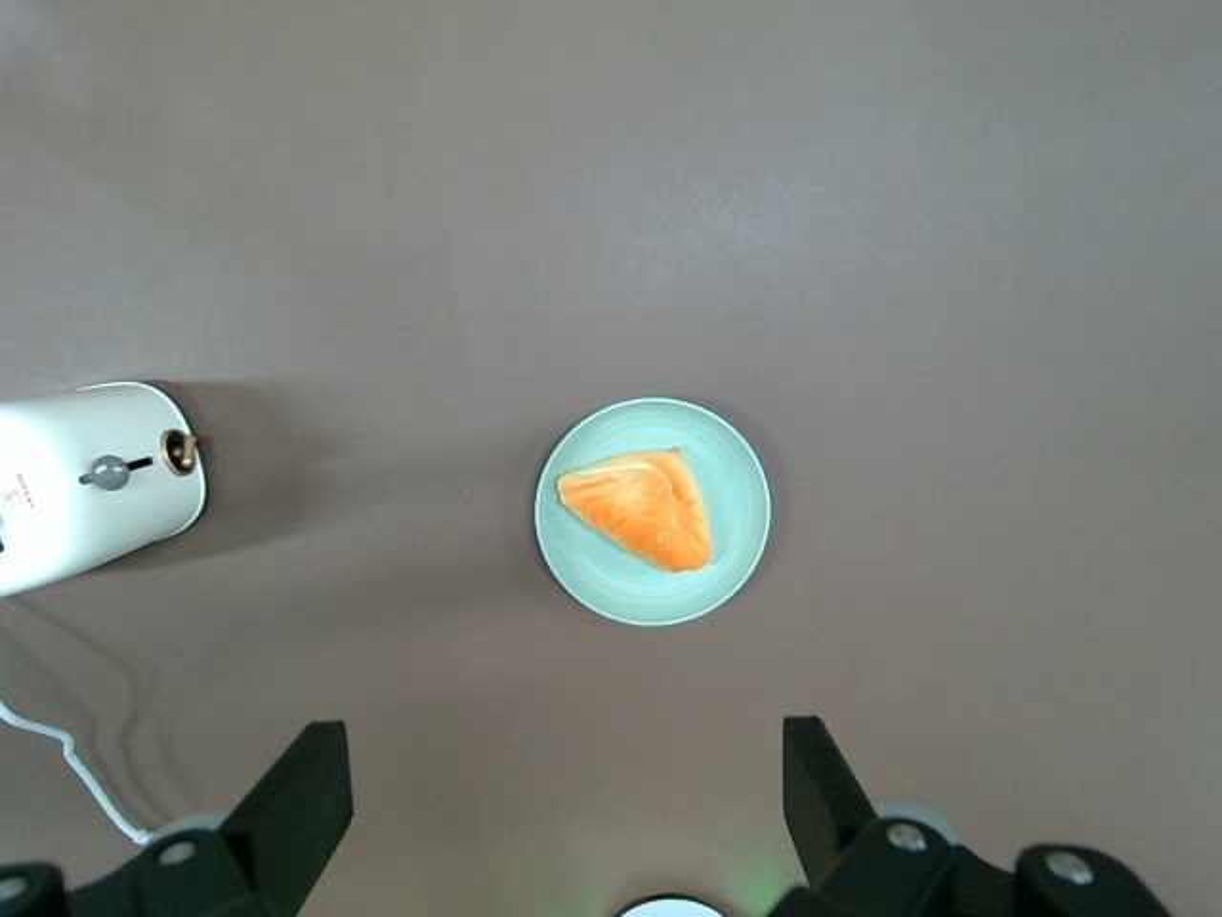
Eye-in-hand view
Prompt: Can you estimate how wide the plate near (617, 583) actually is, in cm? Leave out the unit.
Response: 20.0

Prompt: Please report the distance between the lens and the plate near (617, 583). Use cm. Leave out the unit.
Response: 64.8

